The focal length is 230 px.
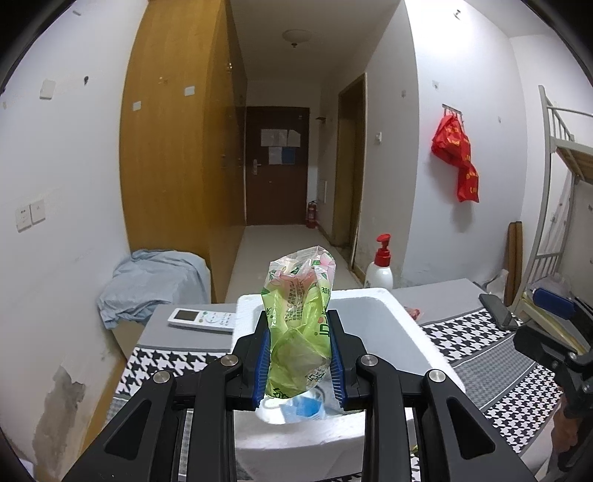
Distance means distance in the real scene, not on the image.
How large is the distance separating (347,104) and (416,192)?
5.711 feet

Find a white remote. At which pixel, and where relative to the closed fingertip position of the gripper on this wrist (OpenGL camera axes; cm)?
(202,319), offset (-19.3, -8.9, -29.0)

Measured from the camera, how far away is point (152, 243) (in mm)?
1254

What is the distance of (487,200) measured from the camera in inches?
52.96

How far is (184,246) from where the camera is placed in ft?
4.265

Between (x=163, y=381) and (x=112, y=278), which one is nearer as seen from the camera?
(x=163, y=381)

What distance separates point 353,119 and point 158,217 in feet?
7.674

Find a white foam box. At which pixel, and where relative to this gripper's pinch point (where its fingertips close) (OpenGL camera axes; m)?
(418,340), offset (0.112, -0.042, -0.050)

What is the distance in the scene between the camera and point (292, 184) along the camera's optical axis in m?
3.692

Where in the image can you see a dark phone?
[498,309]

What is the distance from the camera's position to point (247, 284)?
2078 mm

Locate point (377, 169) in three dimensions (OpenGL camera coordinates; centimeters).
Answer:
(65.5, 72.6, -170.0)

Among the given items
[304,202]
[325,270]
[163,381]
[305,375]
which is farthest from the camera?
[304,202]

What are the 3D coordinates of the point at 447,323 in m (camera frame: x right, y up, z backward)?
(0.343, -0.150, -0.428)

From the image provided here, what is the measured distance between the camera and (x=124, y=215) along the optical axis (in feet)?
3.745

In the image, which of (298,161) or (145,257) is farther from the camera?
(298,161)

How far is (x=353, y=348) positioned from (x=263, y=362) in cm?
3.7

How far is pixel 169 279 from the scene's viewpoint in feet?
3.419

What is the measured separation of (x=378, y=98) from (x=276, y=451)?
6.935ft

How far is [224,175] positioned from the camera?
181.6cm
